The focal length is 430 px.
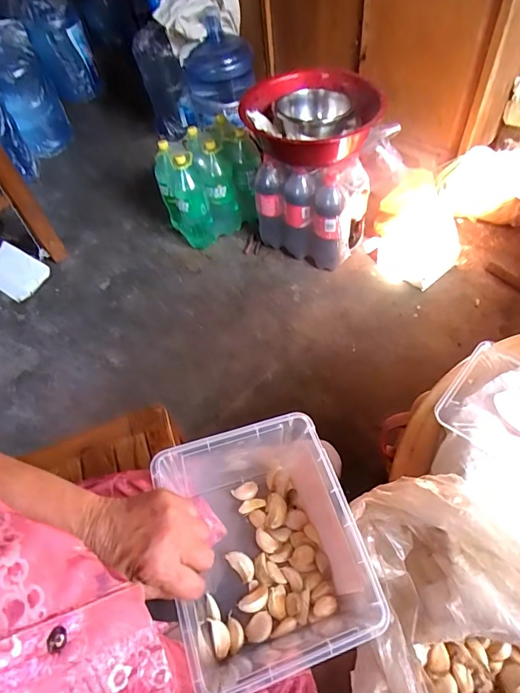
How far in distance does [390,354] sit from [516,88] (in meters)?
0.868

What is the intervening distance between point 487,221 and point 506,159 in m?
0.175

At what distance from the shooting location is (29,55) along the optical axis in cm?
143.7

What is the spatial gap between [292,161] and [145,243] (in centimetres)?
58.8

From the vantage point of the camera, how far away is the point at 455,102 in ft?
4.030

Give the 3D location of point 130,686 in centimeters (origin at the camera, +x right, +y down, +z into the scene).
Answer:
(-7.5, 19.7, 24.6)

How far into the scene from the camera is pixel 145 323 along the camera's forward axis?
1.250 m

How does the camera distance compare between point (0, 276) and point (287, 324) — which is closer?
point (287, 324)

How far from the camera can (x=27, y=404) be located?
3.840ft

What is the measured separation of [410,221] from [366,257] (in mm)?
188

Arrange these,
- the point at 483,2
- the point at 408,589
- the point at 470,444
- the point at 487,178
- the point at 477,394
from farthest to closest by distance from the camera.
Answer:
the point at 487,178, the point at 483,2, the point at 477,394, the point at 470,444, the point at 408,589

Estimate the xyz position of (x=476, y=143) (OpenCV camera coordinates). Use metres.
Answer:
(0.649, -0.607, 1.269)

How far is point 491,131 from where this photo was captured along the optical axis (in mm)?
1285

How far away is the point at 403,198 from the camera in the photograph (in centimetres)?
136.6

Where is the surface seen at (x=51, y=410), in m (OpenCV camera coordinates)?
(-0.556, 0.170, 1.157)

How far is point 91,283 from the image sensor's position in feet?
4.546

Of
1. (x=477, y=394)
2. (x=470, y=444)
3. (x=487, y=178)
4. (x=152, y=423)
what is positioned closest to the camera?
(x=470, y=444)

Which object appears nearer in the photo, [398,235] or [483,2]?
[483,2]

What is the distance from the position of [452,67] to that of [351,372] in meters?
0.889

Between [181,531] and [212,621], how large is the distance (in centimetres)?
13.6

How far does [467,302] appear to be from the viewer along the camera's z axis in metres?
1.218

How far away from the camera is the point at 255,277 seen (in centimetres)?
134.0

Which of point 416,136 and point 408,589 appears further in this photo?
point 416,136
